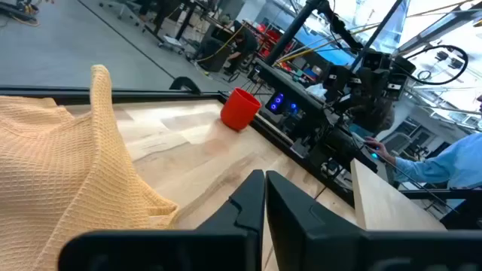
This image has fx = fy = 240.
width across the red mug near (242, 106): 3in.
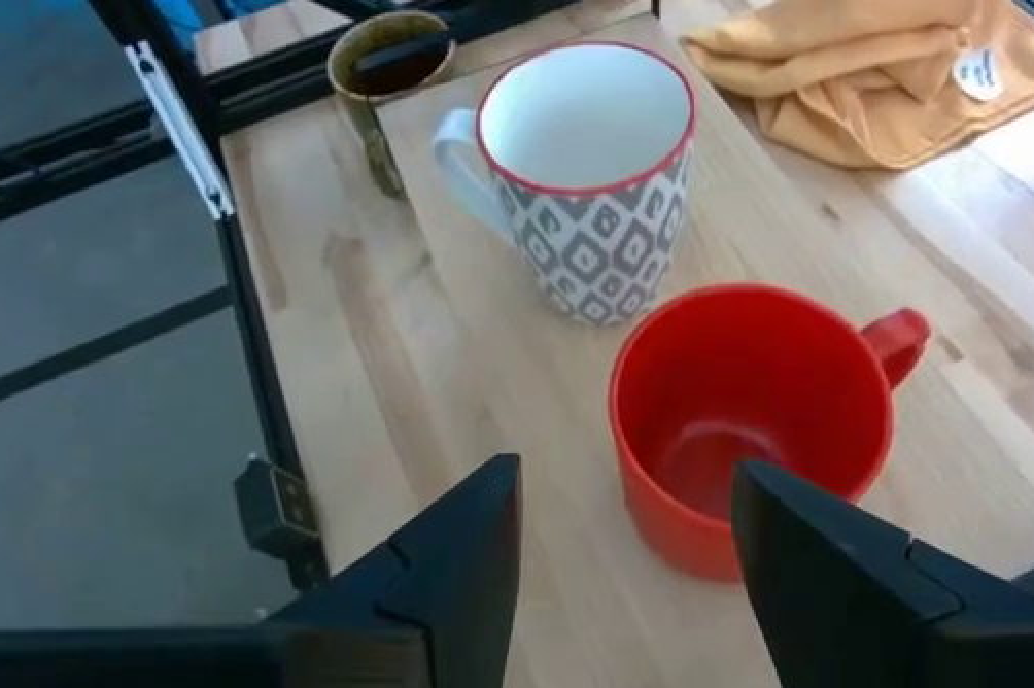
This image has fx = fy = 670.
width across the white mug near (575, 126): 4in.
